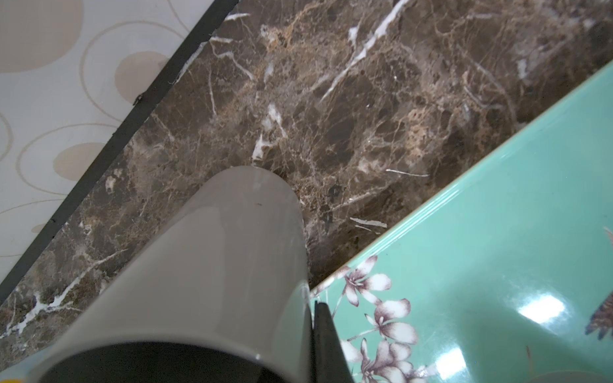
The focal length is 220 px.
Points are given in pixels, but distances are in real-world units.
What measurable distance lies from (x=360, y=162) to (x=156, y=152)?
0.587ft

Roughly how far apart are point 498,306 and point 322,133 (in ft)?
0.520

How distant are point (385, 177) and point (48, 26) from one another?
25.0 cm

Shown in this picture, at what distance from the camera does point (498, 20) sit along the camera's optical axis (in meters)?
0.138

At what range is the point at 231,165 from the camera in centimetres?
18.3

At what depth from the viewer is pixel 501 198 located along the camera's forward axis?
0.141m

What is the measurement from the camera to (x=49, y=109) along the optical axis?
0.594 ft

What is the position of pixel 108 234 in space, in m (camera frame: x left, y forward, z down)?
(0.196, 0.216, 0.040)

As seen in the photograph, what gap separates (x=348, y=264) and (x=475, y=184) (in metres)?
0.094

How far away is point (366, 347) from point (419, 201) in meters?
0.107

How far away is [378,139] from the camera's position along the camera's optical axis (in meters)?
0.158

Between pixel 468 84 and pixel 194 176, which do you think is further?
pixel 194 176

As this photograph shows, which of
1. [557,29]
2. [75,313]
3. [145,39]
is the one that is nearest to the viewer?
[557,29]

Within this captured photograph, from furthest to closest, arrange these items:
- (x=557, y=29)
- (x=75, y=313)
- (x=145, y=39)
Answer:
(x=75, y=313) → (x=145, y=39) → (x=557, y=29)

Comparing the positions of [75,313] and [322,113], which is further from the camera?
[75,313]

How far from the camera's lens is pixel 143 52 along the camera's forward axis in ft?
0.642

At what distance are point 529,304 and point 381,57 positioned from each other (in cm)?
17.7

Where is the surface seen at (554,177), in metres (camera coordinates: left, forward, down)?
(-0.148, 0.134, -0.008)

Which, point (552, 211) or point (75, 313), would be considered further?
point (75, 313)

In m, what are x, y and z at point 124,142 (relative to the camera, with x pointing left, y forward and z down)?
(0.175, 0.209, -0.044)

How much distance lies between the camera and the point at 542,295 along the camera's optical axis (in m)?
0.140

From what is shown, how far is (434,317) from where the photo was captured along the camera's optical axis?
0.154 metres

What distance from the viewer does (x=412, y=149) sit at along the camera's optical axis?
6.04 inches
